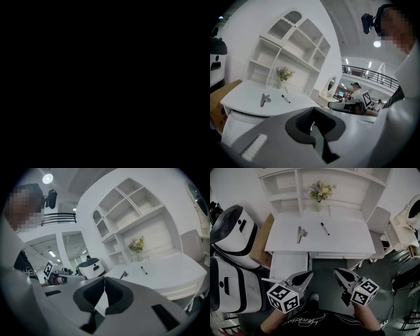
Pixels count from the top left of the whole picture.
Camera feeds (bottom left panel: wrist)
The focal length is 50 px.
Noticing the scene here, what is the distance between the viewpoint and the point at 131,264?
664mm

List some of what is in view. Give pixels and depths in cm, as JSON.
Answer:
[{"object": "clip", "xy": [124, 274], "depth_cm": 47.5}]

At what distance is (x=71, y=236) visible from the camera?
2.115 metres

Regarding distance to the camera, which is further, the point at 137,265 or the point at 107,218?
the point at 107,218

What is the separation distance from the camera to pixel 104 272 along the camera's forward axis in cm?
117.9

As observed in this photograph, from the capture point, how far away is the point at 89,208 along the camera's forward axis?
1183mm

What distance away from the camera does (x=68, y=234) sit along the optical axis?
5.387ft

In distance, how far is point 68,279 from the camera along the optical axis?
0.131 meters

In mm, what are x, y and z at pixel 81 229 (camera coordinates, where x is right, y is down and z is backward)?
(-1003, -935, -1810)

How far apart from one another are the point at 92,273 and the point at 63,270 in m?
0.860

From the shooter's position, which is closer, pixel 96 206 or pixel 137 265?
pixel 137 265

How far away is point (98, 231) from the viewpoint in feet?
2.743

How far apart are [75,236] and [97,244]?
1.717 meters

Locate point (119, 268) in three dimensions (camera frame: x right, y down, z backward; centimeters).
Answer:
(20.6, 24.9, -74.5)

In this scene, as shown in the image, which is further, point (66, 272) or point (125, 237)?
point (125, 237)

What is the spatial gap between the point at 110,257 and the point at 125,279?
1.544ft

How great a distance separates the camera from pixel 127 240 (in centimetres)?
79.7

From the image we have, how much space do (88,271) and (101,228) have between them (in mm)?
853
